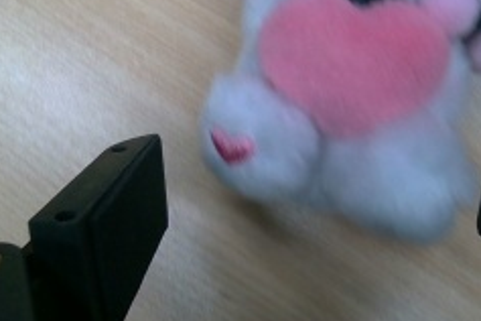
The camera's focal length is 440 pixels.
[request] Can you estimate how long the pink heart at [352, 63] is in m?
[reply] around 0.030 metres
[request] For my lab report, what is the width of the pink heart at [352, 63] in m?
[reply] around 0.021 metres
[request] Distance of the pink heart at [352, 63] from the lens in m?
[reply] around 0.069 metres
